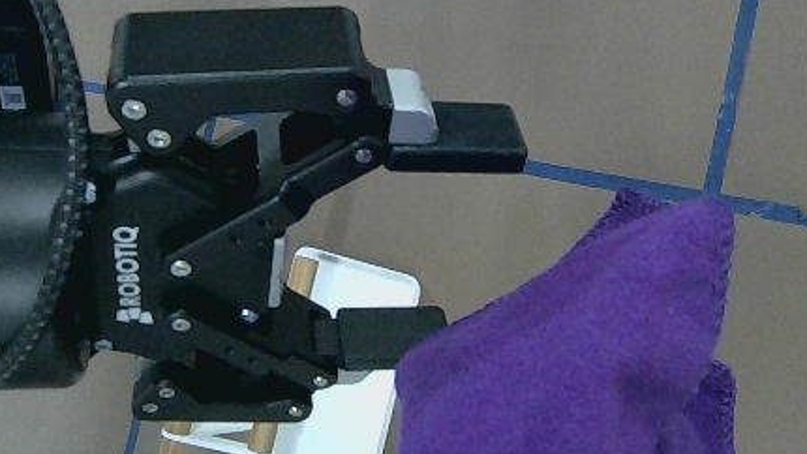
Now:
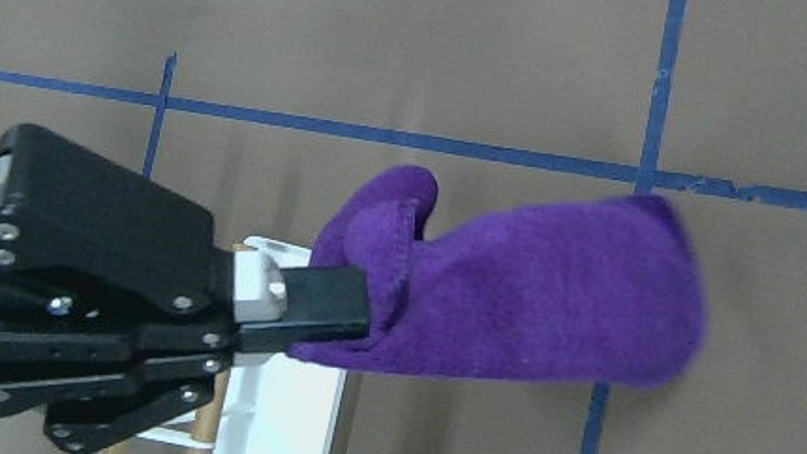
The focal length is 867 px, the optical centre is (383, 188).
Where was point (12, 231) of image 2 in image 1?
moved
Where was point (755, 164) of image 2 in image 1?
out of view
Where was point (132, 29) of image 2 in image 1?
hidden
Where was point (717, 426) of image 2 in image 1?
[780, 453]
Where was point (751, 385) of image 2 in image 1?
out of view
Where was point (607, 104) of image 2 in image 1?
[670, 126]
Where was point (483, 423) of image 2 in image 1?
hidden
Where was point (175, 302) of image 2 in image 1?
moved
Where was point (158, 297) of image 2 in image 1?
moved
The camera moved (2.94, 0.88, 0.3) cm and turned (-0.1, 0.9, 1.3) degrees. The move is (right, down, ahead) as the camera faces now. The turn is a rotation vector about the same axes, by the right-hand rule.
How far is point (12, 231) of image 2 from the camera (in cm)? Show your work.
Match in image 1: it moved, so can't triangulate
Depth by eye ~ 21.6 cm
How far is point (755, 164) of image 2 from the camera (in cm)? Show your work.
Match in image 1: out of view, so can't triangulate
Depth by eye ~ 48.0 cm
